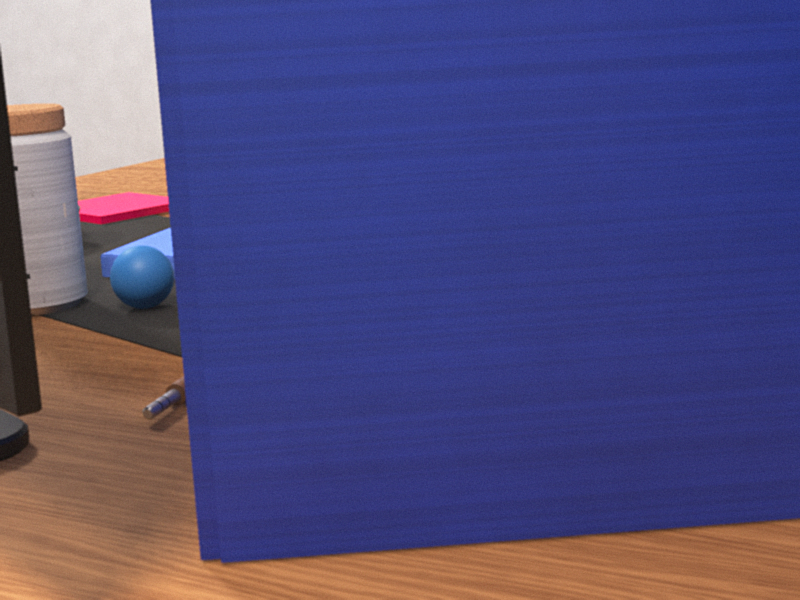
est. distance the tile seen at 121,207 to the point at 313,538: 32 in
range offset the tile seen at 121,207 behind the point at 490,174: 31 in
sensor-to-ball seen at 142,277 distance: 34 in
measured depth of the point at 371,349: 19 in
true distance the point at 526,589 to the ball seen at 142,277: 18 in
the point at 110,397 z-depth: 27 in
